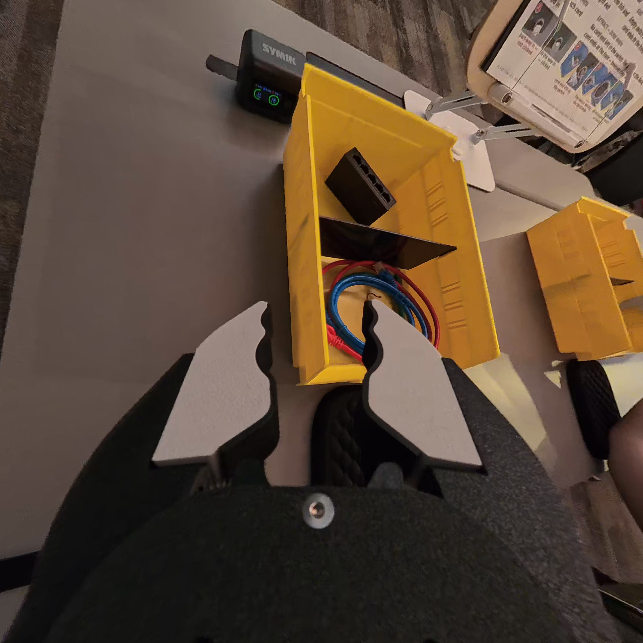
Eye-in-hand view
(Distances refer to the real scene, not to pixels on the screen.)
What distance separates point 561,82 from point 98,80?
around 55.5 centimeters
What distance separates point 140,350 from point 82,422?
around 6.6 centimeters
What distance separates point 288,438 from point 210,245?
around 21.5 centimeters
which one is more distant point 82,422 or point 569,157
point 569,157
